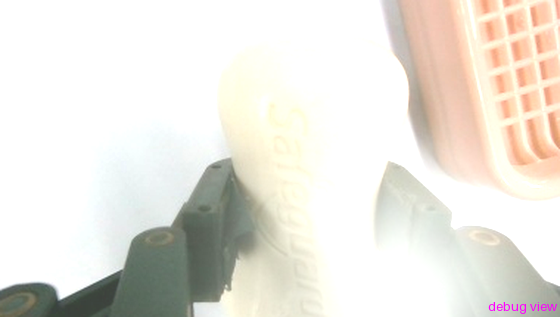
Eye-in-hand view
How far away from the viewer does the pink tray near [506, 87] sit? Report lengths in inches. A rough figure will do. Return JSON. {"estimate_in": 5}
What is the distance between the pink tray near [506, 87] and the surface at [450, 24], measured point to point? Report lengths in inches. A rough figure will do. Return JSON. {"estimate_in": 2}
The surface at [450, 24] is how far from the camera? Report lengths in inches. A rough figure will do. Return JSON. {"estimate_in": 4}
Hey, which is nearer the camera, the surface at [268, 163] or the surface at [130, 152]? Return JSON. {"estimate": "surface at [268, 163]"}
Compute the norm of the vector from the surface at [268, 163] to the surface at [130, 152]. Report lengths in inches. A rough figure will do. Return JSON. {"estimate_in": 3}
